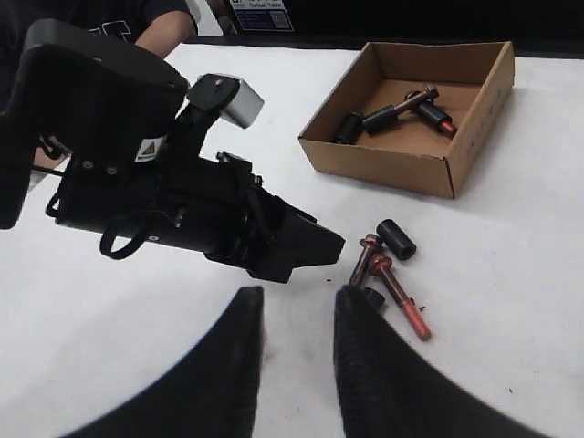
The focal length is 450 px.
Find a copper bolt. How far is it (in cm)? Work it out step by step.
Location: (380, 264)
Edge pixels: (372, 255), (431, 333)
Apparent span = √((431 - 372)² + (333 - 255)²) = 98 px
Real span ≈ 7.4 cm
Distance = focal length · real span / apparent span = 450 · 7.4 / 98 = 34.0 cm
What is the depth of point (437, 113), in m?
0.434
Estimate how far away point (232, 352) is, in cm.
8.1
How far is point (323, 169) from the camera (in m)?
0.460
